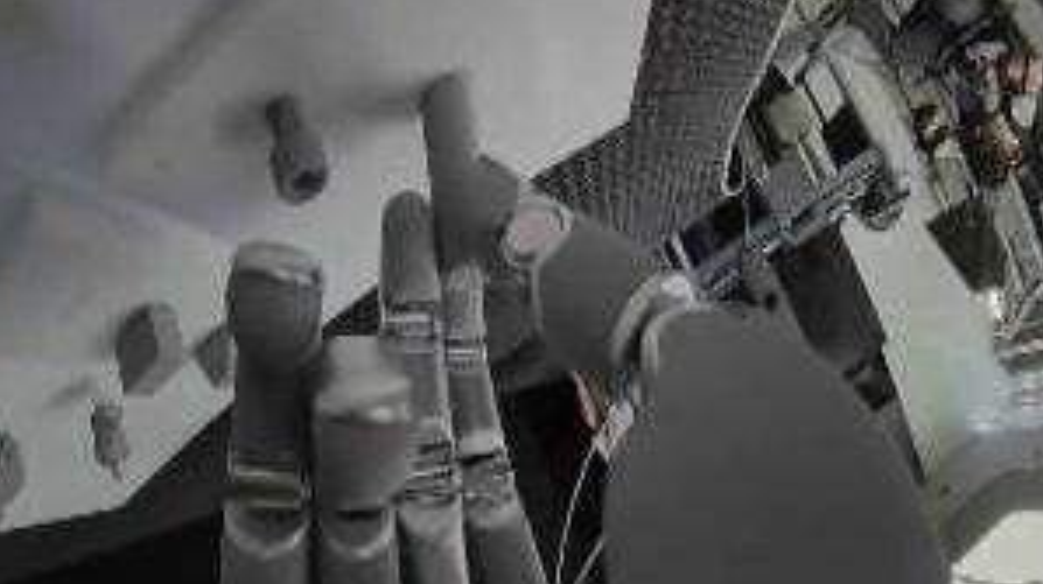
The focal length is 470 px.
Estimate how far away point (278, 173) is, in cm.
9.2
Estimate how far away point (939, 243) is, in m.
2.405
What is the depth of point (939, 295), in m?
2.621
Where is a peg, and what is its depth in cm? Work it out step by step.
Pixel: (292, 145)
Edge pixels: (290, 94), (303, 205)
Span in the image = sqrt((303 - 290)**2 + (205 - 94)**2) = 112 px
Actual span ~ 2.3 cm
Distance = focal length * actual span / span in the image = 470 * 2.3 / 112 = 9.7 cm
